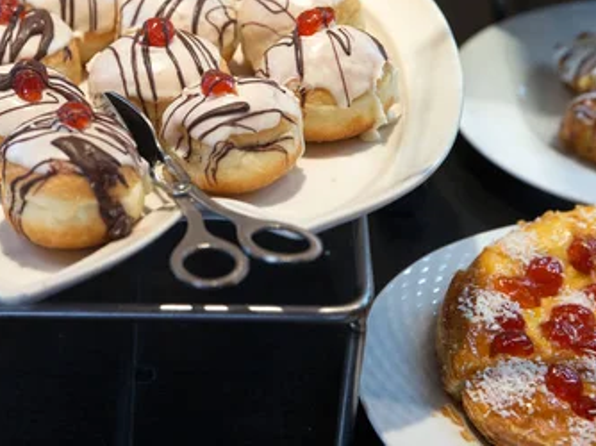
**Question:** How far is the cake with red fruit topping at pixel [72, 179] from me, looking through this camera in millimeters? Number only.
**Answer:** 832

